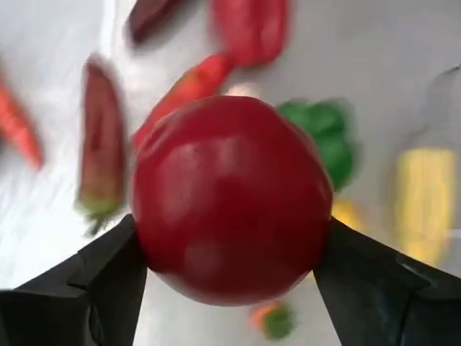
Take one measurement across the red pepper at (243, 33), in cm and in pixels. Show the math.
Physical size ≈ 6.1 cm
Edge pixels: (218, 33), (287, 33)
Size in the image = 287 − 218 = 69 px
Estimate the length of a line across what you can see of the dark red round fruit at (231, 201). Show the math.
Physical size ≈ 5.5 cm
Edge pixels: (196, 102), (266, 298)
Size in the image = √((266 − 196)² + (298 − 102)²) = 208 px
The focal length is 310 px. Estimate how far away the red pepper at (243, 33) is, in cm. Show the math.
Depth = focal length × physical size ÷ size in the image = 310 × 6.1 ÷ 69 = 27.4 cm
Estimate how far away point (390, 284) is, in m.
0.064
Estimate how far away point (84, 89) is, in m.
0.252
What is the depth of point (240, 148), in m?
0.070
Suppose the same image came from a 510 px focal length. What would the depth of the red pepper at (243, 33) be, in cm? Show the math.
Depth = focal length × physical size ÷ size in the image = 510 × 6.1 ÷ 69 = 45.1 cm
